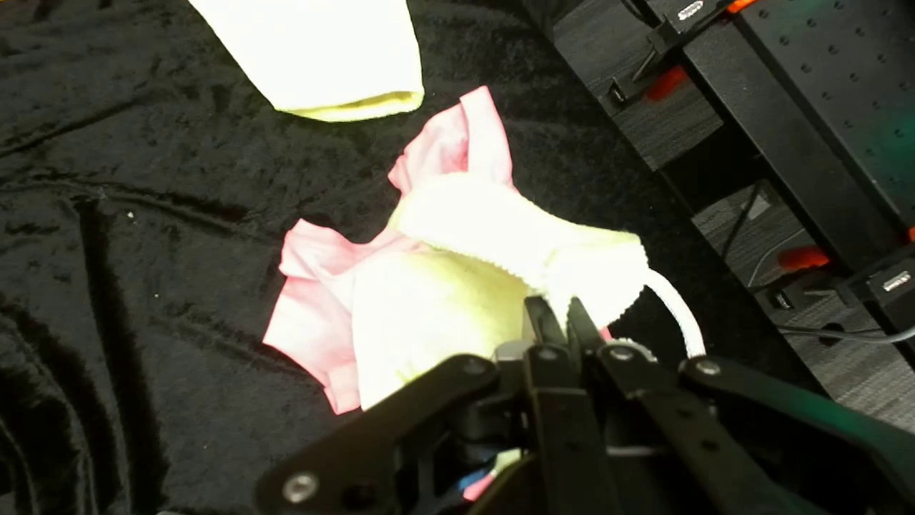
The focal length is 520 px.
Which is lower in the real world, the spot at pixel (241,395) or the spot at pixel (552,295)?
spot at pixel (241,395)
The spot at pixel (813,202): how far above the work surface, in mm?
65
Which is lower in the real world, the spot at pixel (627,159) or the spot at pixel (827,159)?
spot at pixel (627,159)
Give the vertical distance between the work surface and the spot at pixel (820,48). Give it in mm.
77
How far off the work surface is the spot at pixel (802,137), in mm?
66
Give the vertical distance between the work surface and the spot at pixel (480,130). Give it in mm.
27
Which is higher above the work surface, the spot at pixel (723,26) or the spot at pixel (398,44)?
spot at pixel (723,26)
